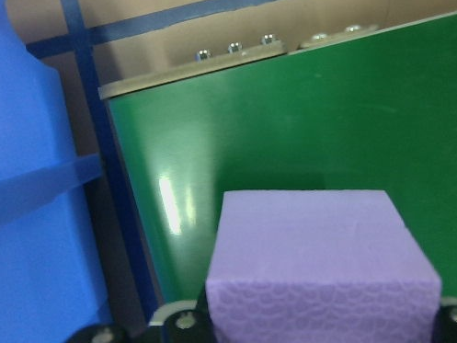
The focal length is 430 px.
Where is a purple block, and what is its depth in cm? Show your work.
Location: (318, 267)
Edge pixels: (211, 266), (431, 266)
Apparent size = 431 − 211 = 220 px
Actual size ≈ 6.2 cm
Distance from the camera = focal length × actual size ÷ apparent size = 430 × 6.2 ÷ 220 = 12.1 cm
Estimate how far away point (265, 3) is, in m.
0.242
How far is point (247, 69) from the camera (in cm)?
17.5
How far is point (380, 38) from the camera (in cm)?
17.3
